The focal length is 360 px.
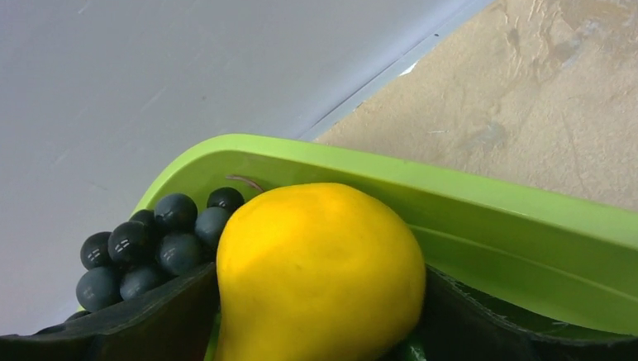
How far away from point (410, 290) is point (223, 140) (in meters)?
0.108

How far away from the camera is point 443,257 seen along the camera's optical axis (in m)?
0.149

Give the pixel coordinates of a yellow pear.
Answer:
(316, 262)

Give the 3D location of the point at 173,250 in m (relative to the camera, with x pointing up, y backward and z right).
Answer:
(-0.028, -0.143, -0.059)

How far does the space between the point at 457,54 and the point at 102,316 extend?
0.211 m

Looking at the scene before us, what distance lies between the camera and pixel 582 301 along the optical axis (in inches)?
4.68

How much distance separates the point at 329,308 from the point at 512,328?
0.136 ft

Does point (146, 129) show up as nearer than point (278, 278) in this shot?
No

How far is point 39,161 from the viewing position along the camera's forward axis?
0.213m

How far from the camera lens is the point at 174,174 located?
17.9 centimetres

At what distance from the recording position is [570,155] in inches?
6.30

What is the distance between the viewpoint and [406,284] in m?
0.098

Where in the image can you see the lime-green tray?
[497,204]

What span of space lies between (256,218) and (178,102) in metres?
0.142

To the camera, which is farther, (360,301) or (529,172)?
(529,172)

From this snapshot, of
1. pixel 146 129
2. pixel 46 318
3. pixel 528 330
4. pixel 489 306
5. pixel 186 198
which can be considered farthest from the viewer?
pixel 46 318

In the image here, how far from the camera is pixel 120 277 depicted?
0.143 metres

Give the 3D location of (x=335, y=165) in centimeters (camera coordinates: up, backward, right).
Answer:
(0.5, -12.3, 0.5)

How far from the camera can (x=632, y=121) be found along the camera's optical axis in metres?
0.152
